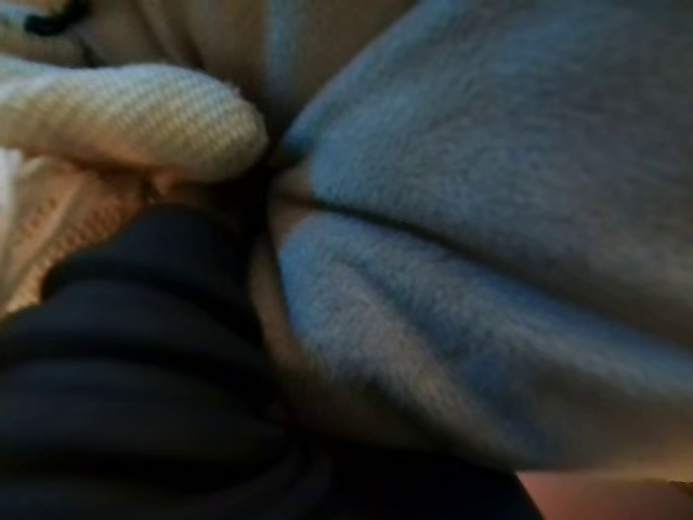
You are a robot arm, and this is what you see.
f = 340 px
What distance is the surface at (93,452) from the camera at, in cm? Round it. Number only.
4
